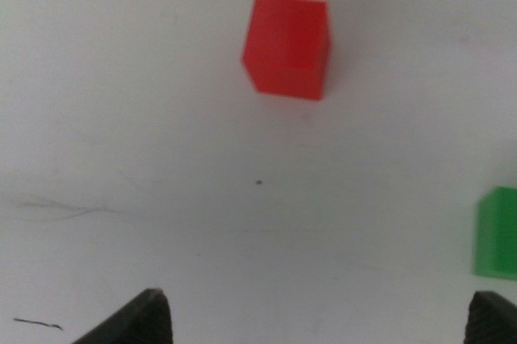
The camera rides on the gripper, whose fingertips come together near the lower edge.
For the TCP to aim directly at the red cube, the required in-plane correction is 0.9 cm left and 5.8 cm up.
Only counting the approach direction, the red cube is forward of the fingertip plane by 23.1 cm.
